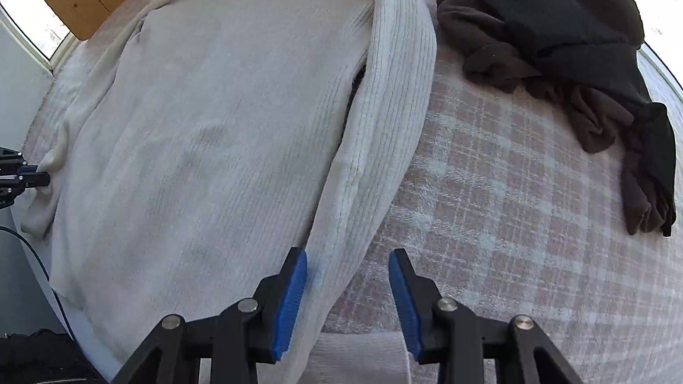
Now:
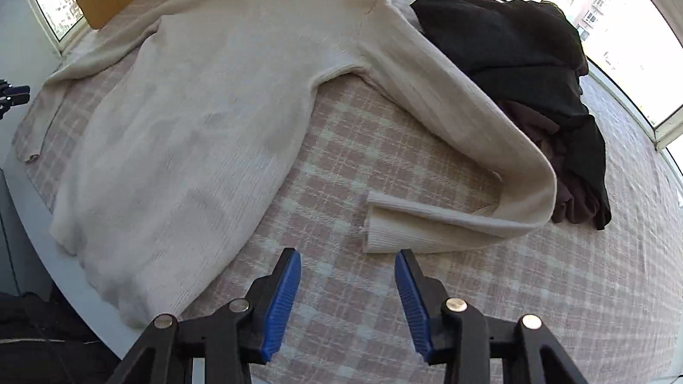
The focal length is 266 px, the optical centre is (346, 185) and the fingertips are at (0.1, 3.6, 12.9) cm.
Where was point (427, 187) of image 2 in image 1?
[507, 211]
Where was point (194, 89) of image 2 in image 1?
[185, 96]
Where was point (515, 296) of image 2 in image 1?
[592, 329]
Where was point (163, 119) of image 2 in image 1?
[152, 138]
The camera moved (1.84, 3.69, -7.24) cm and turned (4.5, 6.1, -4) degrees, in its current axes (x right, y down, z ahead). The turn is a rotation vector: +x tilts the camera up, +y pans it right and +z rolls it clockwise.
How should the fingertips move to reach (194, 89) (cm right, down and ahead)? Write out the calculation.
Same point in image 1: (185, 96)
Lens distortion: too large to triangulate
Depth by eye: about 25.4 cm
Right of the camera: about -17.4 cm
Down from the camera: about -11.0 cm
Offset = (right, down, depth) - fingertips = (-17.4, -11.0, 25.4) - (0.1, 3.6, 12.9) = (-17.5, -14.6, 12.5) cm
Between the fingers? no
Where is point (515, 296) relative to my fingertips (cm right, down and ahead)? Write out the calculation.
Same point in image 1: (592, 329)
Lens distortion: too large to triangulate
Depth by eye: about 20.8 cm
Right of the camera: about 16.7 cm
Down from the camera: about 11.0 cm
Offset = (right, down, depth) - fingertips = (16.7, 11.0, 20.8) - (0.1, 3.6, 12.9) = (16.6, 7.4, 7.9) cm
Between the fingers? no
